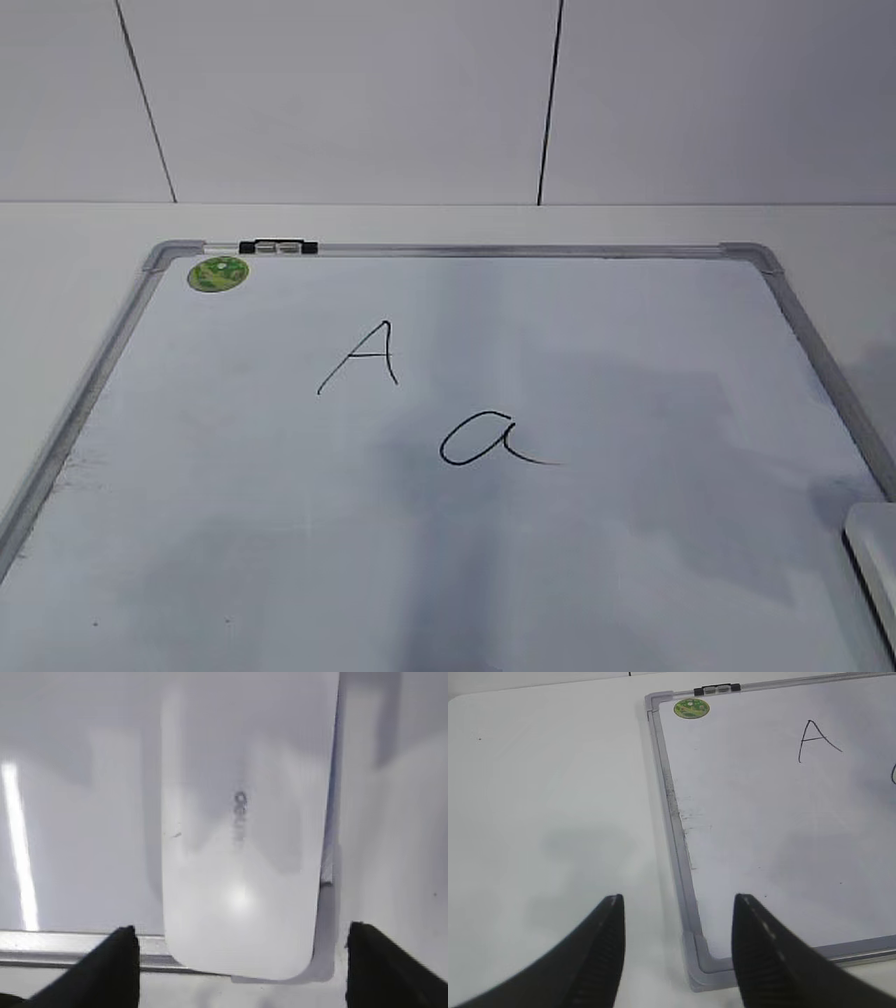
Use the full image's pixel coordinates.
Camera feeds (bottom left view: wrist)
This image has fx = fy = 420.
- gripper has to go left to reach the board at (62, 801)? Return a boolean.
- True
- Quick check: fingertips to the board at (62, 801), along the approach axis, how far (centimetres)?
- Estimated 9.8 cm.
